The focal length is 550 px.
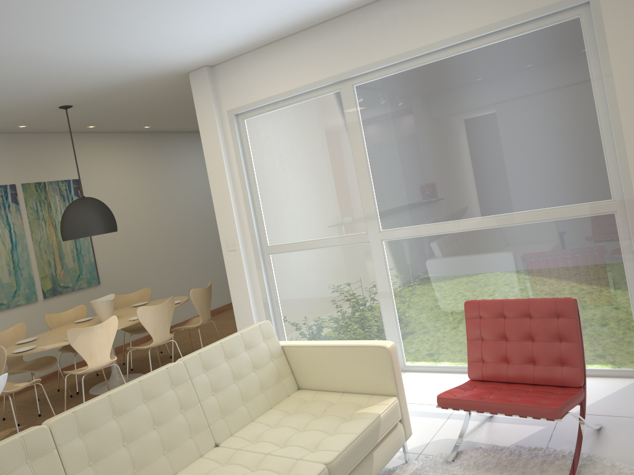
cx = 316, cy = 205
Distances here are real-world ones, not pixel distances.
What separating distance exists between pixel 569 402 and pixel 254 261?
3404 millimetres

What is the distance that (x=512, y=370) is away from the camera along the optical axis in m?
3.37

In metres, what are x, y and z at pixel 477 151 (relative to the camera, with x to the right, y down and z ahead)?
(1.26, -0.42, 4.32)

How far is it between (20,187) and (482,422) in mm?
6142

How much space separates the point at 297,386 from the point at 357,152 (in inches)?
85.1

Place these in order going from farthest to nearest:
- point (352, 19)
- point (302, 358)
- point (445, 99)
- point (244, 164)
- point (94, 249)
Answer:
point (94, 249)
point (244, 164)
point (352, 19)
point (445, 99)
point (302, 358)

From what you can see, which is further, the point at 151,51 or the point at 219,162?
the point at 219,162

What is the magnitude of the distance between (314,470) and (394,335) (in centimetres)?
248

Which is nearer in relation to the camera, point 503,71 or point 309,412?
point 309,412

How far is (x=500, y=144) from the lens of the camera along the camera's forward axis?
4218mm

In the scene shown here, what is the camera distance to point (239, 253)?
18.4 ft

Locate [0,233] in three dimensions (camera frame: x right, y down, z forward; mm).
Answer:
(-3856, 345, 6673)

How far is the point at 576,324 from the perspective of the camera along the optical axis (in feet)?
10.5

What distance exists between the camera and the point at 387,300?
16.1 ft

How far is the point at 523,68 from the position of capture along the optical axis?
406 cm

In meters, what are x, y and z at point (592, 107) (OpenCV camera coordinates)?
(1.93, -0.69, 3.85)

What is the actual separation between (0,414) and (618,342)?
6.03 meters

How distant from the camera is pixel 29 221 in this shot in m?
6.99

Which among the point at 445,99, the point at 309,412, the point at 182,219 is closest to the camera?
the point at 309,412

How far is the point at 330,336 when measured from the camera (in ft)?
17.4

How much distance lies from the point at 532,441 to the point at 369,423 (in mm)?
1097

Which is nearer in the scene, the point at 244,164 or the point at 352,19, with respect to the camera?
the point at 352,19

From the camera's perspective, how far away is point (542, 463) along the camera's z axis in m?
3.01
